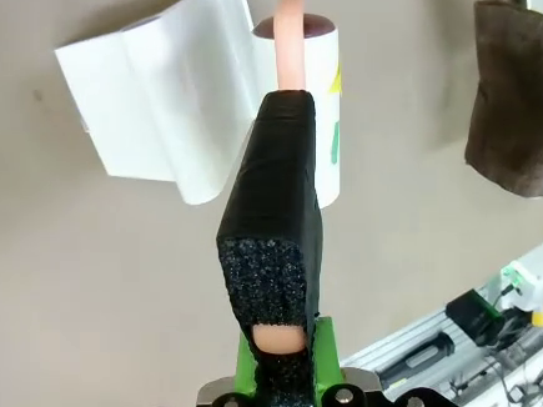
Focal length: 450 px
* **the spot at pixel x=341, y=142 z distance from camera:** 15.8 in
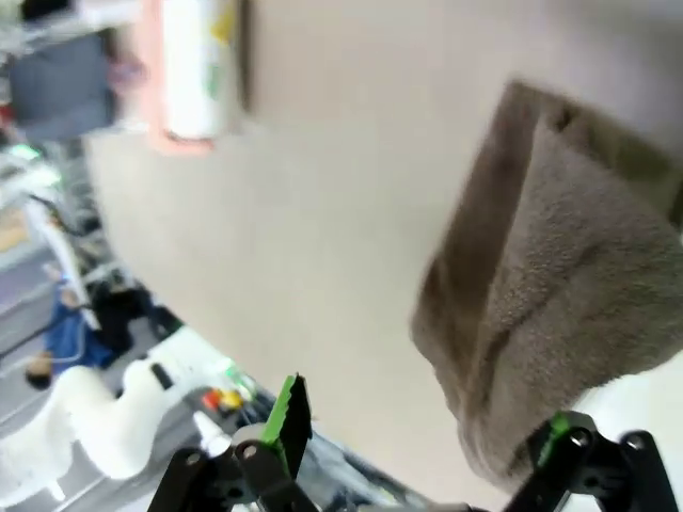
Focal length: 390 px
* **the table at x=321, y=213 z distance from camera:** 10.5 in
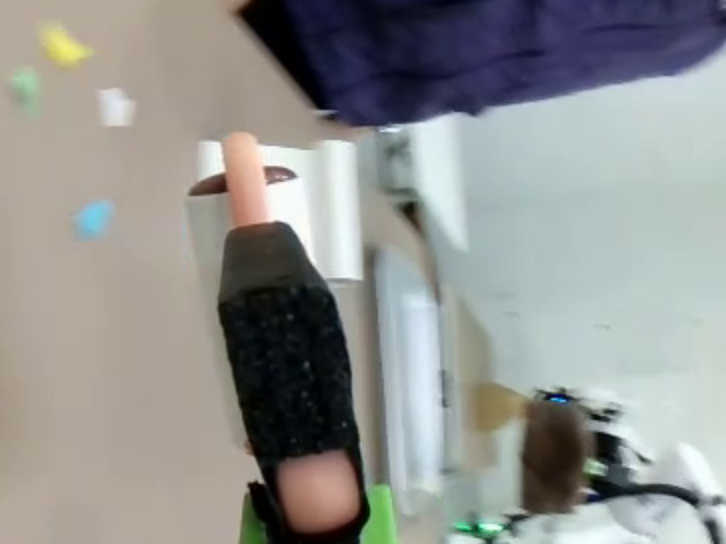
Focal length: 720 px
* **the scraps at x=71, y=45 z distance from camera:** 14.9 in
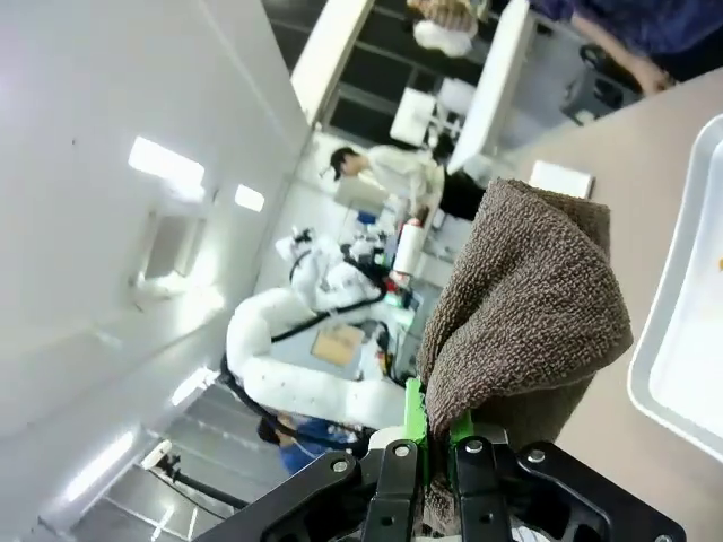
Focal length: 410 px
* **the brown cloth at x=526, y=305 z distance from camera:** 4.5 in
